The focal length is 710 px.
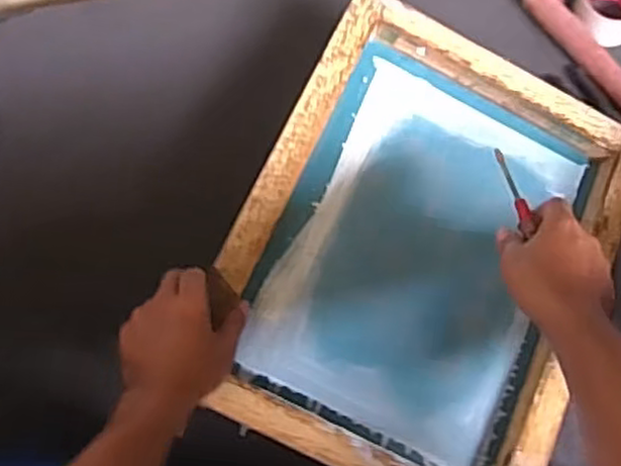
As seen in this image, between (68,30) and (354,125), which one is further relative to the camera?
(68,30)

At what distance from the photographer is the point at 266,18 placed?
91.6cm

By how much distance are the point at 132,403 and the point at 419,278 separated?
1.069 feet

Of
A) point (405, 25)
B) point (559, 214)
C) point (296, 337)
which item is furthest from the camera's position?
point (405, 25)

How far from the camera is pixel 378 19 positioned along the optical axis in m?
0.775

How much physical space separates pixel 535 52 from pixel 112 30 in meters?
0.536

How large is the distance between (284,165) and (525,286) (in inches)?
10.77

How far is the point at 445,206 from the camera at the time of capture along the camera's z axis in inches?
30.00

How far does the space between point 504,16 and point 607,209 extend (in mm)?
305

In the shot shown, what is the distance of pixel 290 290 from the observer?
0.715 m

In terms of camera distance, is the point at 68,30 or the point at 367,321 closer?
the point at 367,321

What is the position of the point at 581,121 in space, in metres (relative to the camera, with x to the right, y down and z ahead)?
(0.298, -0.122, 0.788)

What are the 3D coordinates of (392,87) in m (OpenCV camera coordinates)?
(0.091, -0.161, 0.792)

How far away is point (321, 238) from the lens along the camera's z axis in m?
0.736

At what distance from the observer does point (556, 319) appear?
517mm

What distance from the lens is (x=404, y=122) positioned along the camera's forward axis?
30.72 inches

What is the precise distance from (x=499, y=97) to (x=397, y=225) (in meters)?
0.189

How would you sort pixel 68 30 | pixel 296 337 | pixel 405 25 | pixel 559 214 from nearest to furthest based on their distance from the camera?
pixel 559 214, pixel 296 337, pixel 405 25, pixel 68 30

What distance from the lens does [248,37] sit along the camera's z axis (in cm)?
90.2

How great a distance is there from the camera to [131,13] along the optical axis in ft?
2.959

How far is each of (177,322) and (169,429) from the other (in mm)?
91

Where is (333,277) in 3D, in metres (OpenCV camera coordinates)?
(0.024, 0.046, 0.729)

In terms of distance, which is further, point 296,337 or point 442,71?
point 442,71
